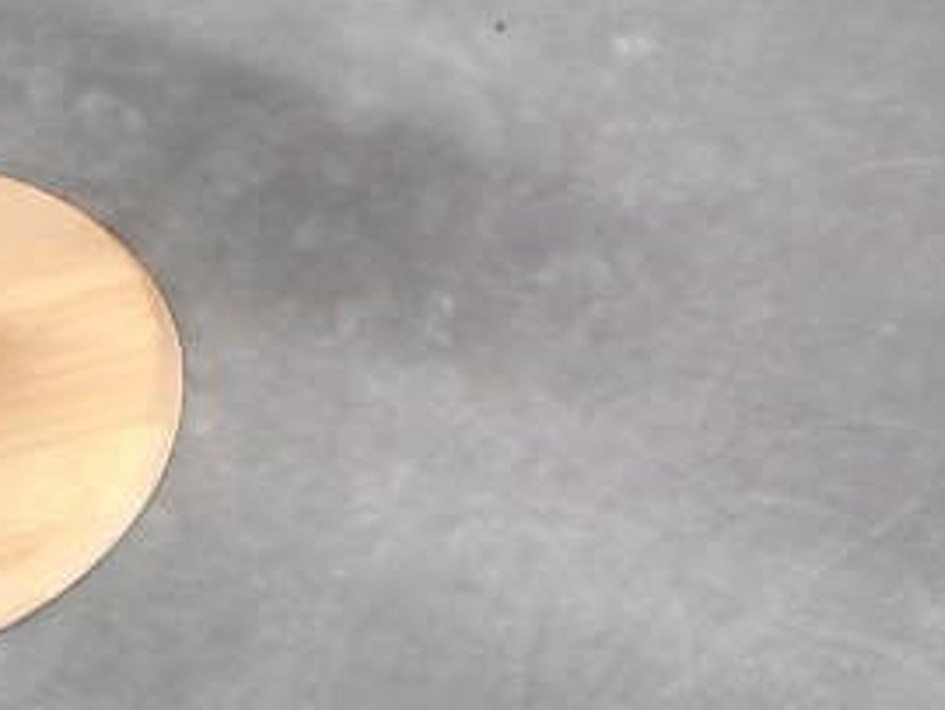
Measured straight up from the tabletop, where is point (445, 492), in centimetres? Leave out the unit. 0.0
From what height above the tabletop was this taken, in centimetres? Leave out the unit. 33.0
